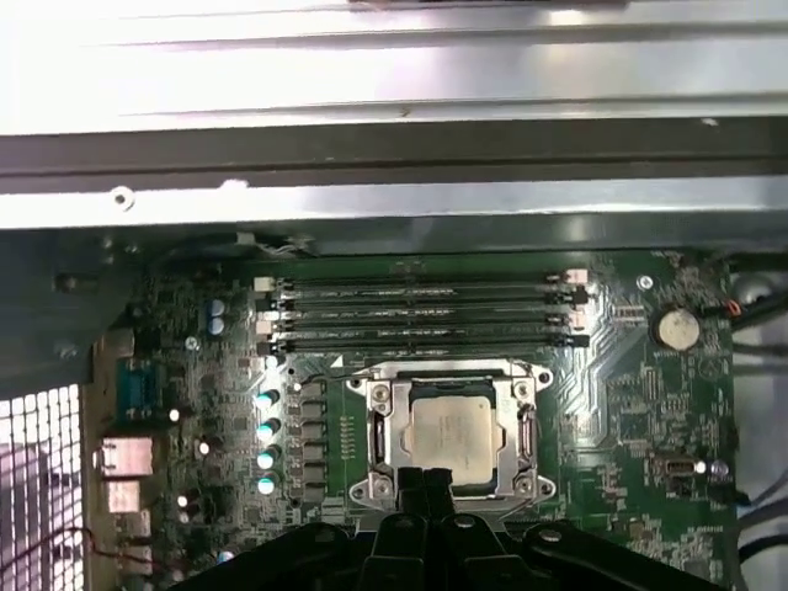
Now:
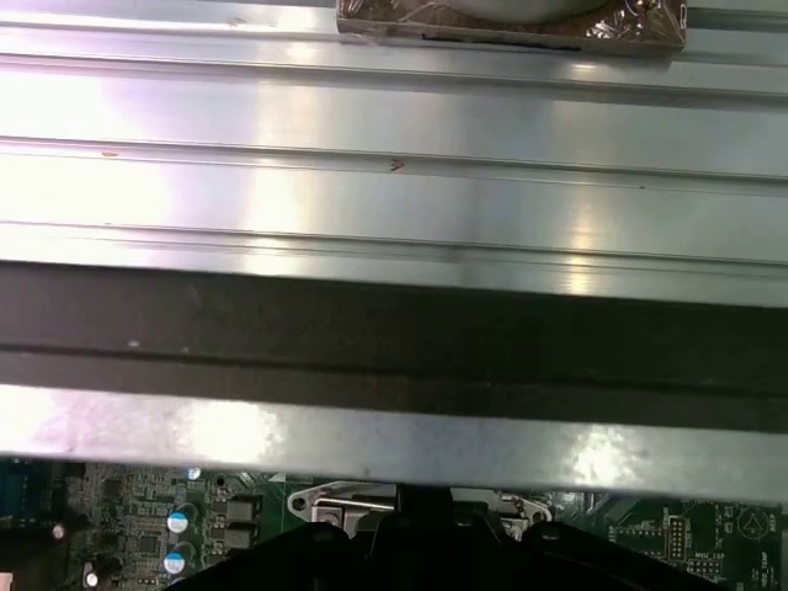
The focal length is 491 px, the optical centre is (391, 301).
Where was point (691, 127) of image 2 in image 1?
[650, 57]
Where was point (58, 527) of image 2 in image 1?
[174, 411]
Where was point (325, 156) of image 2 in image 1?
[346, 109]
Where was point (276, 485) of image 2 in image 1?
[336, 370]
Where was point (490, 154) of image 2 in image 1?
[483, 95]
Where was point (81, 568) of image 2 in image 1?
[192, 444]
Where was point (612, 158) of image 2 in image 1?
[585, 89]
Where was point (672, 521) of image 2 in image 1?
[648, 371]
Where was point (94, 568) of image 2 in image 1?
[203, 441]
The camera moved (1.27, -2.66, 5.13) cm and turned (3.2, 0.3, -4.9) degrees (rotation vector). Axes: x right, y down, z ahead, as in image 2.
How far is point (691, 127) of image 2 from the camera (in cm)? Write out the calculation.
Match in image 1: (650, 57)
Lens distortion: small
Corrected for the turn = (650, 57) rotated by (-3.2, -0.3, 4.9) degrees = (659, 113)
Disparity in x = 659 - 691 = -32 px
Pixels from centre = 659 - 391 = 268 px
Depth = (focal length * move right - pixels from centre * move ahead) / disparity = (491 * 1.27 - 268 * 5.13) / (-32) = (623.57 - 1374.84) / (-32) = -751.27 / (-32) = 23.5 cm
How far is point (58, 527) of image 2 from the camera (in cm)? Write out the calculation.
Match in image 1: (174, 411)
Lens distortion: small
Corrected for the turn = (174, 411) rotated by (-3.2, -0.3, 4.9) degrees = (158, 421)
Disparity in y = 421 - 527 = -106 px
Pixels from centre = 421 - 301 = 120 px
Depth = (focal length * move down - pixels from centre * move ahead) / disparity = (491 * (-2.66) - 120 * 5.13) / (-106) = (-1306.06 - 615.6) / (-106) = -1921.66 / (-106) = 18.1 cm
